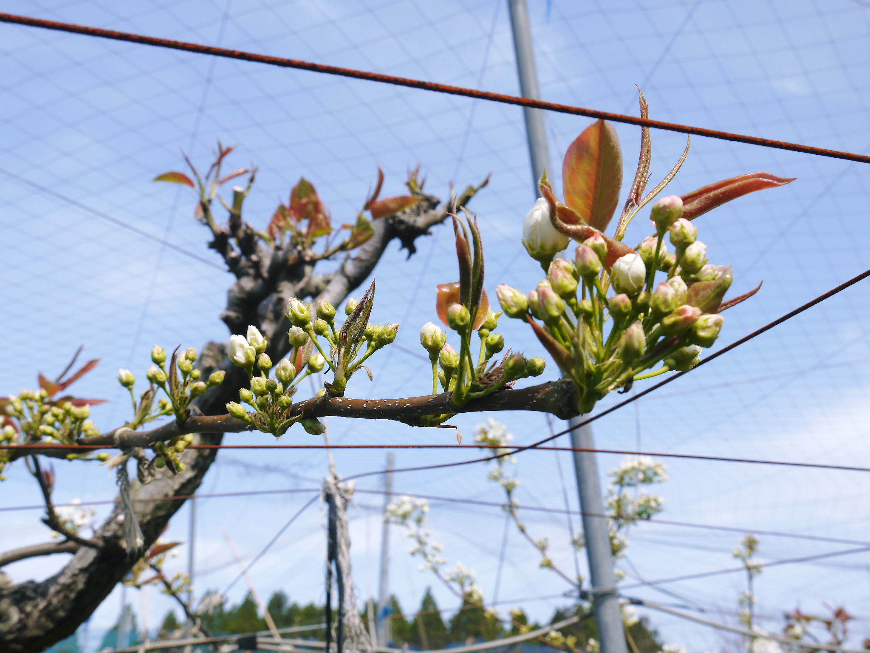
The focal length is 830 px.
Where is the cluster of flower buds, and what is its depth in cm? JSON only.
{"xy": [631, 304], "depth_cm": 29.7}
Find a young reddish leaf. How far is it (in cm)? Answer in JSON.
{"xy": [728, 191], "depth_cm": 32.2}
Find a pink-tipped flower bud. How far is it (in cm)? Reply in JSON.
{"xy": [542, 233], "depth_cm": 32.0}
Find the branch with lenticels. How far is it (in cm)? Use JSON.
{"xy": [357, 410], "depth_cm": 33.8}
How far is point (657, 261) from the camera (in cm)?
30.6
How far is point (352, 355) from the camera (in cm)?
35.5
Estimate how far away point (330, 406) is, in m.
0.345
